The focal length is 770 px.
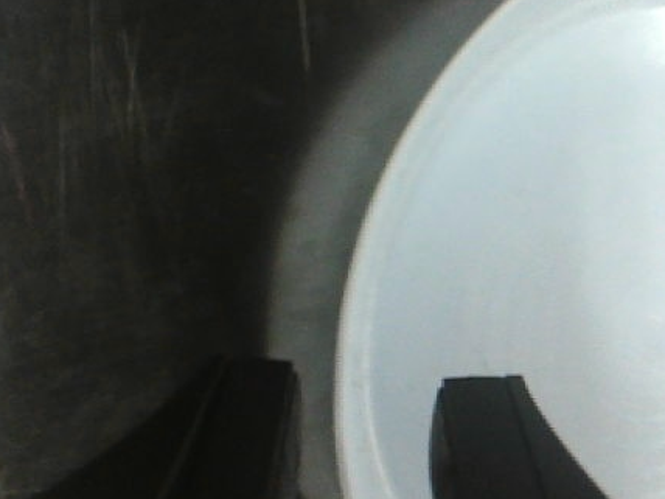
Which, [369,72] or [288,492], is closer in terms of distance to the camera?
[288,492]

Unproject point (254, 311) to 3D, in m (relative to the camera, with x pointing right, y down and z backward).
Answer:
(-0.016, 0.013, -0.158)

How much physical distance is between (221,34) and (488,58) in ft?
0.17

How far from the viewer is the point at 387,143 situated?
6.42 inches

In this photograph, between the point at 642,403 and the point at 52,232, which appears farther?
the point at 642,403

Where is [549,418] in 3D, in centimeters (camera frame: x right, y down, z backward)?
(4.8, 3.8, -16.9)

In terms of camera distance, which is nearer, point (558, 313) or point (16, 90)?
point (16, 90)

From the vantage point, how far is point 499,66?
150 millimetres

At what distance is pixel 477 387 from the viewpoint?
102mm

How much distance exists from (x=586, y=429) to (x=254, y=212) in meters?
0.09

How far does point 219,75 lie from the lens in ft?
0.49

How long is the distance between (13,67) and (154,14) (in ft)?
0.09

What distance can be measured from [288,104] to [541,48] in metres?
0.05

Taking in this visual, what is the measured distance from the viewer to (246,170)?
0.502 ft

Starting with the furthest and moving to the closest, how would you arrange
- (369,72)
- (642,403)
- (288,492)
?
(642,403) → (369,72) → (288,492)

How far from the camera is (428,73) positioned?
0.16 meters

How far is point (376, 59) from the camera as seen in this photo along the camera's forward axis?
16.0 centimetres

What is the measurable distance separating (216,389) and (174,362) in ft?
0.18

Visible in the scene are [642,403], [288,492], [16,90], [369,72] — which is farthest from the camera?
[642,403]

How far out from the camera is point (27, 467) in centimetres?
14.8

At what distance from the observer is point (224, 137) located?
0.15 m

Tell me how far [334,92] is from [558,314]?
0.07m

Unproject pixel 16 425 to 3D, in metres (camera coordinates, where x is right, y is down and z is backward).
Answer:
(-0.059, 0.033, -0.147)
